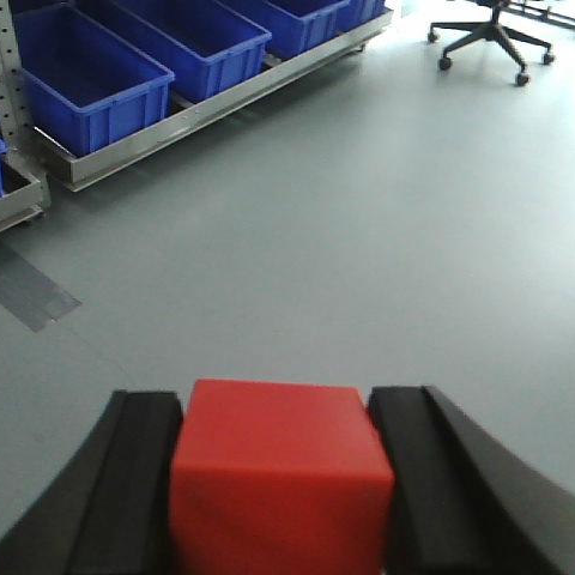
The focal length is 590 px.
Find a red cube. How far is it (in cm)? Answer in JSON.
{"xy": [278, 478], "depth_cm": 9.4}
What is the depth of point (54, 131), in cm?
164.1
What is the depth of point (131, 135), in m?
1.730
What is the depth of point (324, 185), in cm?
201.8
